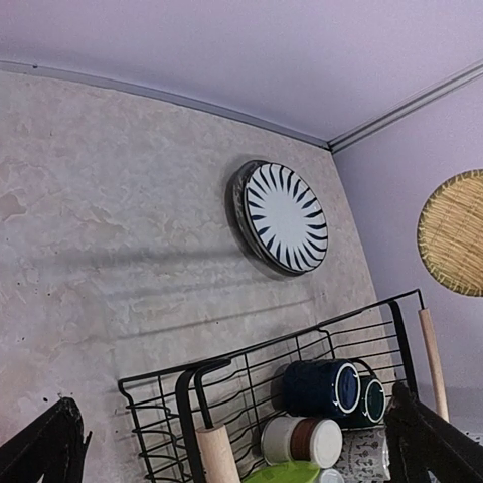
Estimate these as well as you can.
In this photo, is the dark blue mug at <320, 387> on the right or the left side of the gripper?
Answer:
right
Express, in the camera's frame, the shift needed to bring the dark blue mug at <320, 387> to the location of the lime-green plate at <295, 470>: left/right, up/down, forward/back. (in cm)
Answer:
left by 4.6 / down by 6.2 / back by 9.5
